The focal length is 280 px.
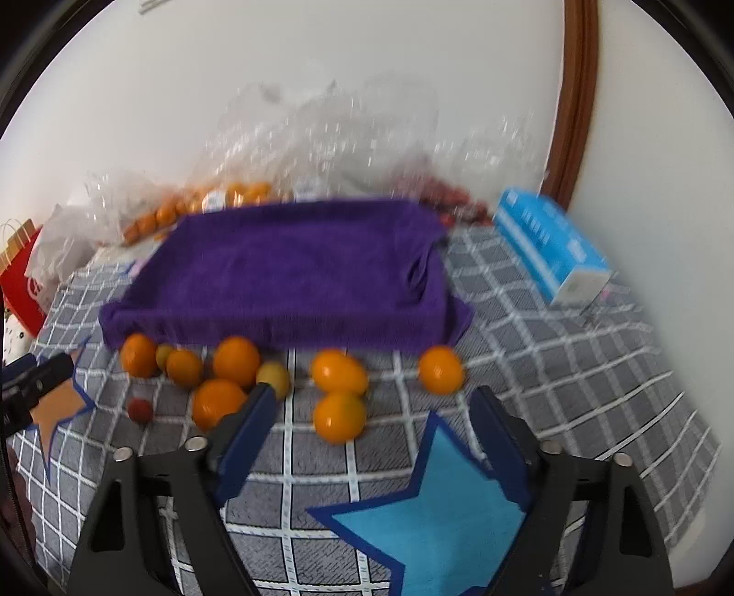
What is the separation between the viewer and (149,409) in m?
0.166

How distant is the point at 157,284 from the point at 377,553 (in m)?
0.341

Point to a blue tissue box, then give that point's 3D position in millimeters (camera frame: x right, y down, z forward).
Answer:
(551, 247), at (188, -68, 248)

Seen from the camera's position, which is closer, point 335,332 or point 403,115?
point 335,332

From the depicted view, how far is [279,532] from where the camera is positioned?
0.403ft

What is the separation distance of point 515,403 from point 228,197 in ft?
1.472

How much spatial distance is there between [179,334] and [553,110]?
2.333 feet

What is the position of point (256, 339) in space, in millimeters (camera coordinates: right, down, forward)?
(-93, 22, 214)

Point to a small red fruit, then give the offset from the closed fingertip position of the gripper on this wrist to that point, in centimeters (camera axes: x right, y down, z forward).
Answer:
(139,410), offset (-18.5, 4.1, 2.8)

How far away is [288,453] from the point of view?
0.167m

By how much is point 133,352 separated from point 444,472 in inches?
10.49

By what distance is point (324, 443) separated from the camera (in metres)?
0.173

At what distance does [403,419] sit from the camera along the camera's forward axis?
186mm

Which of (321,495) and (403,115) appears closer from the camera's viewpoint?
(321,495)

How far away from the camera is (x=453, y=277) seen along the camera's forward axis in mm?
293

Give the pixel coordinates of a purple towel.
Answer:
[292, 271]

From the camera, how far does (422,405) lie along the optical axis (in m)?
0.193

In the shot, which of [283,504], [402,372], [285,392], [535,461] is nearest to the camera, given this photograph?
[535,461]

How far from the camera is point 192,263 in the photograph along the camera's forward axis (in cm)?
30.1

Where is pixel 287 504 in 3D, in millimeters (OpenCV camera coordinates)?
(-52, 118, 139)
